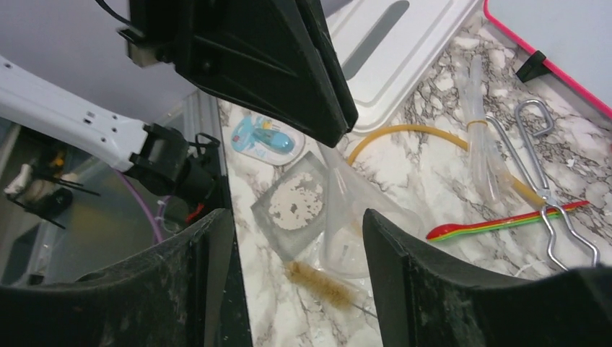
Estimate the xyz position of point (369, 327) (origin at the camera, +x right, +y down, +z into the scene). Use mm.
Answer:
(65, 159, 326)

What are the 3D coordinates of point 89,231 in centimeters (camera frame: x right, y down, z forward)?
(-47.1, 12.1, 67.0)

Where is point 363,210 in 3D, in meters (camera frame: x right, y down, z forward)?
(0.065, 0.040, 0.367)

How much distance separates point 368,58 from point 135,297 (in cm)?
48.4

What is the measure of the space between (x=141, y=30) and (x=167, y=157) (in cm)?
33.3

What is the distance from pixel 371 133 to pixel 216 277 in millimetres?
347

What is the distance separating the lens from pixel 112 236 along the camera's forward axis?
0.620m

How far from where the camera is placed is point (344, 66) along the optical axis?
19.70 inches

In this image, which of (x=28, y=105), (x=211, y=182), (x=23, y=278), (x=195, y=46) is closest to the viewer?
(x=195, y=46)

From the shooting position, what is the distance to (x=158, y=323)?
0.076 metres

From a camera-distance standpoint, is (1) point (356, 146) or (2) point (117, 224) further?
(2) point (117, 224)

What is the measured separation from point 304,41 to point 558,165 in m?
0.311

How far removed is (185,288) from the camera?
0.301 ft

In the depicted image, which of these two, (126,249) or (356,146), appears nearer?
(356,146)

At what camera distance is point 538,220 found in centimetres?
29.6

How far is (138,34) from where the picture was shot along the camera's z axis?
0.135m

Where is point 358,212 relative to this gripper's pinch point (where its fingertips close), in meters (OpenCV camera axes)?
(0.065, 0.025, 0.220)

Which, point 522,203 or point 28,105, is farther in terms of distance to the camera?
point 28,105

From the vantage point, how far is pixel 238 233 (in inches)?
18.53

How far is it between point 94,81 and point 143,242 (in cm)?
35.5

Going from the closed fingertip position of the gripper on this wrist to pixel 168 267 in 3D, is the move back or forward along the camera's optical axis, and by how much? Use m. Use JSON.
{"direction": "back", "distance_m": 0.067}

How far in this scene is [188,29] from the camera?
0.135m

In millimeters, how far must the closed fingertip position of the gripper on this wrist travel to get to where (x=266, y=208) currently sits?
318

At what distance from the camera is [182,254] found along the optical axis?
0.091 m

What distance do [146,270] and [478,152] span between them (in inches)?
14.30

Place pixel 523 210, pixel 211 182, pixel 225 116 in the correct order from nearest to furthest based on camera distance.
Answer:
pixel 523 210 < pixel 211 182 < pixel 225 116

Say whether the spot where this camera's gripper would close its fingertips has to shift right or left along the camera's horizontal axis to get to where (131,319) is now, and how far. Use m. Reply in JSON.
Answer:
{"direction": "left", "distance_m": 0.032}
